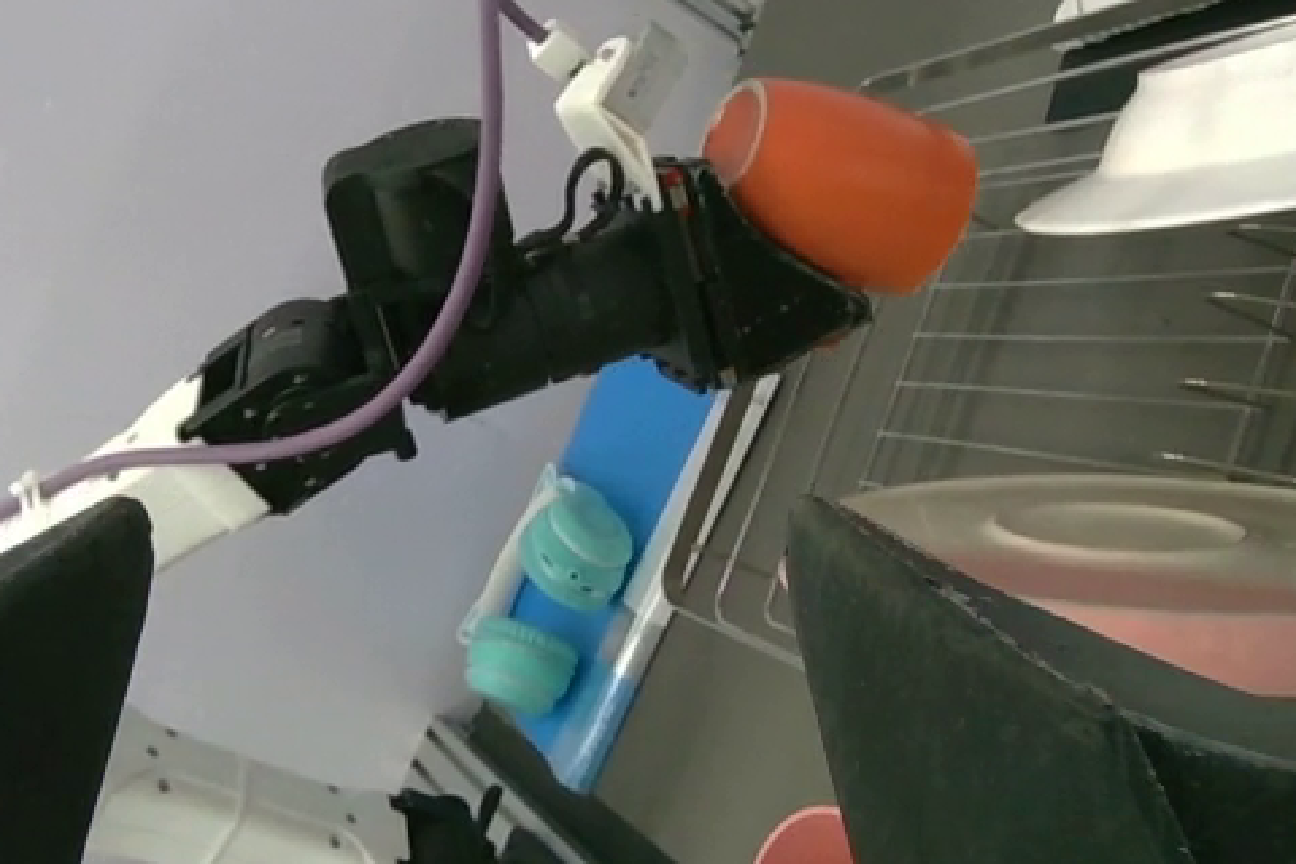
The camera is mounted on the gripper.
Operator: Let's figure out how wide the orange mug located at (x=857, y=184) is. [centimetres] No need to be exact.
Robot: Maybe 7 cm.
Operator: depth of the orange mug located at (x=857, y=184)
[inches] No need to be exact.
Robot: Estimated at 17 in.
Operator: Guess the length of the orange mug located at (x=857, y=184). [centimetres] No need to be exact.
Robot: About 12 cm.
